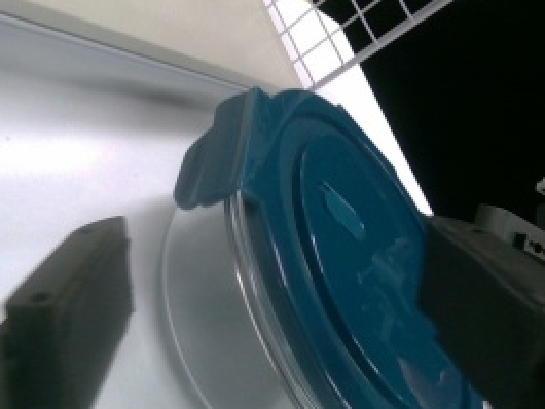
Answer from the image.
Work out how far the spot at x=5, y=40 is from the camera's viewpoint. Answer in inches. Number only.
6.1
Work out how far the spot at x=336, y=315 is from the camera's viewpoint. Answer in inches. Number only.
5.0
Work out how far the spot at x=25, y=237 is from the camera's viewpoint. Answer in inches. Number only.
5.2
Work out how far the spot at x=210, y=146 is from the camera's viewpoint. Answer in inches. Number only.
5.1
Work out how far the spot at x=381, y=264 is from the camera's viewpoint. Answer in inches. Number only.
6.5
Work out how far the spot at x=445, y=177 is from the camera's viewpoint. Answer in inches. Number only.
45.9
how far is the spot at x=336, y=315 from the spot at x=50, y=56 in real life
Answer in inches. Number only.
5.7
